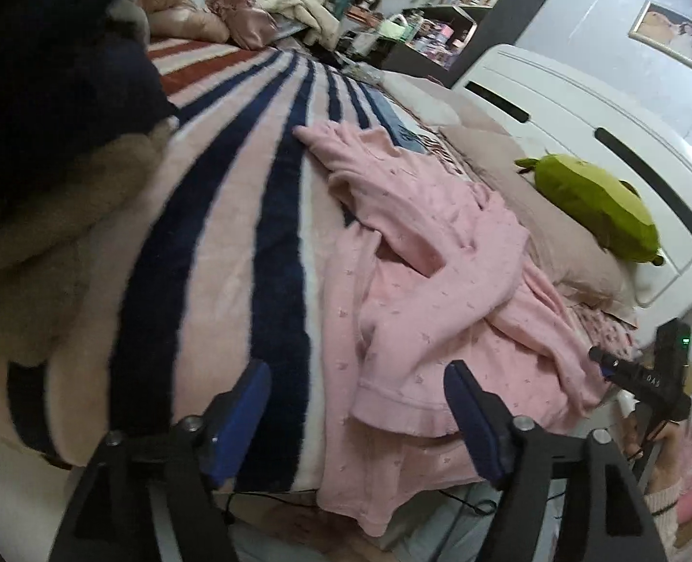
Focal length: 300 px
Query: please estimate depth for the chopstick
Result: I can't spot any chopstick.
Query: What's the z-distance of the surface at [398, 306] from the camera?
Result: Somewhere near 16.8 cm.
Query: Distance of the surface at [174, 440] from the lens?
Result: Close to 6.2 cm.
